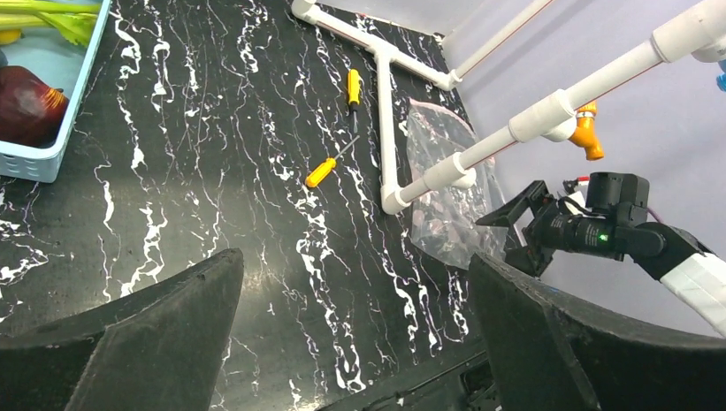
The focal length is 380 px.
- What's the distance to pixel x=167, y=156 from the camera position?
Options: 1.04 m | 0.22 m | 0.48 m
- 0.48 m
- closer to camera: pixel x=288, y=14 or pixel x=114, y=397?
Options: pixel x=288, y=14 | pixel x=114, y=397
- pixel x=114, y=397
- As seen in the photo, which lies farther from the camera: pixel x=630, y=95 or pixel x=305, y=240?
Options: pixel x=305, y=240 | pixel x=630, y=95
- pixel x=630, y=95
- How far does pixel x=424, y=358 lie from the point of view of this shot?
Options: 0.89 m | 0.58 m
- 0.58 m
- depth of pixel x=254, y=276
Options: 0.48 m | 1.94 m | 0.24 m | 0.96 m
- 0.48 m
